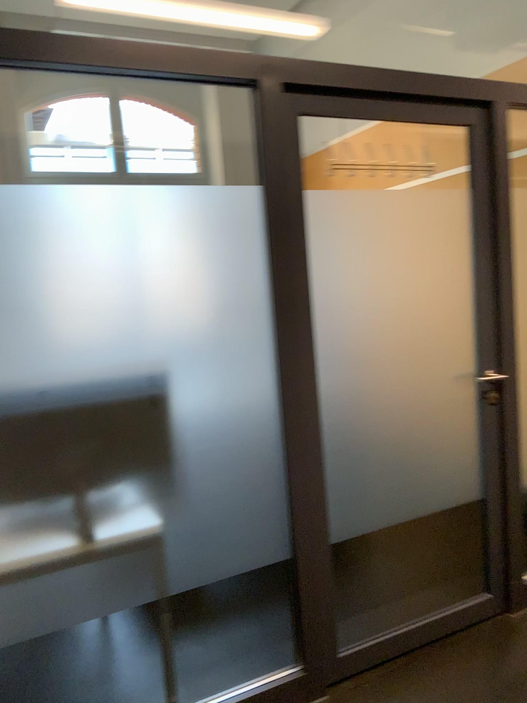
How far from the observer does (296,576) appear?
207 centimetres

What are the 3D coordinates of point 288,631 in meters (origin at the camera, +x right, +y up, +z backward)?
(0.10, -1.15, -2.39)

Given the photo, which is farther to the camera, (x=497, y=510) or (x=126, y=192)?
(x=497, y=510)

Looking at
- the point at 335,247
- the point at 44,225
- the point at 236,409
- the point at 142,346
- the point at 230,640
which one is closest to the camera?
the point at 44,225

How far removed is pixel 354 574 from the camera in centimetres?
282

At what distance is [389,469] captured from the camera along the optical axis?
2172 millimetres

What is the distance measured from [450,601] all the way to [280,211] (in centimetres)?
180

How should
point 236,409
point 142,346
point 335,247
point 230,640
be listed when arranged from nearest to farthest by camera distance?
1. point 142,346
2. point 236,409
3. point 335,247
4. point 230,640

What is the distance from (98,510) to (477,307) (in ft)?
5.21

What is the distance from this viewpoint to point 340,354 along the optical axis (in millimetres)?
2041

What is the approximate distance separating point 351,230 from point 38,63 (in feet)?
3.52

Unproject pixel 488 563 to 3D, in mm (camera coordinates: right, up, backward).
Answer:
(940, -895, -2455)

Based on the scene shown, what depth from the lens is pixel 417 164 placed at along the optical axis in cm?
402

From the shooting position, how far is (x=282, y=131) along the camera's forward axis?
1.84 metres

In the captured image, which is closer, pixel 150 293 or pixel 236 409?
pixel 150 293

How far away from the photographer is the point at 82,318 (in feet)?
5.35

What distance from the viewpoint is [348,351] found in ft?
6.76

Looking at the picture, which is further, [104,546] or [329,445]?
[329,445]

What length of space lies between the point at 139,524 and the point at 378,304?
1.10m

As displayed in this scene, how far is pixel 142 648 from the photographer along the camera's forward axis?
2.34 metres

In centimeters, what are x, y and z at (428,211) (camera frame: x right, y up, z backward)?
(60, 51, -216)

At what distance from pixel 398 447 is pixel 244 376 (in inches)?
27.9

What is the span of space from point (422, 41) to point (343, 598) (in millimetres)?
3544
